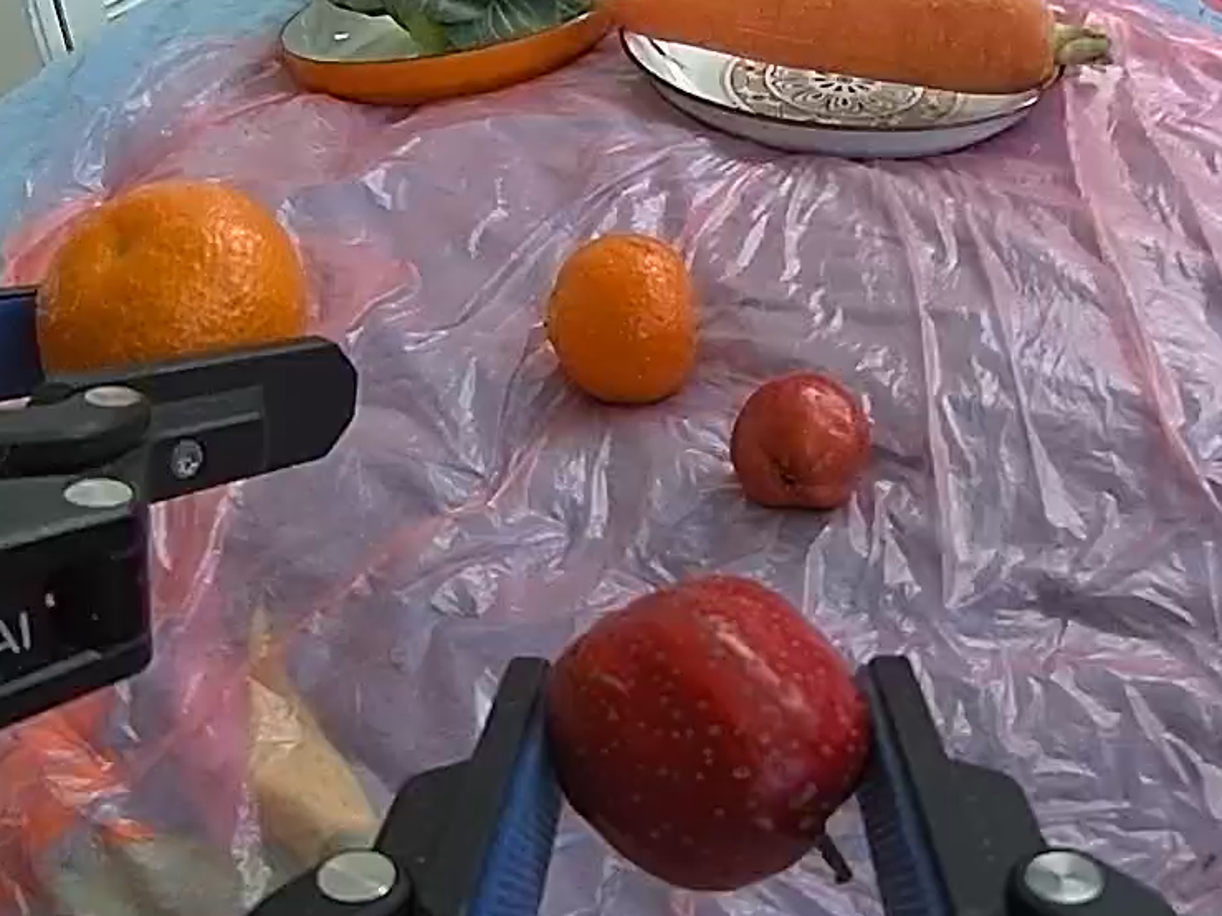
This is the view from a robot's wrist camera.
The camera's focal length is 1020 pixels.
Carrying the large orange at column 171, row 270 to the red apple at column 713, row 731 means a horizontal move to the right in the frame.
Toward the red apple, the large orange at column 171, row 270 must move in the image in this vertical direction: down.
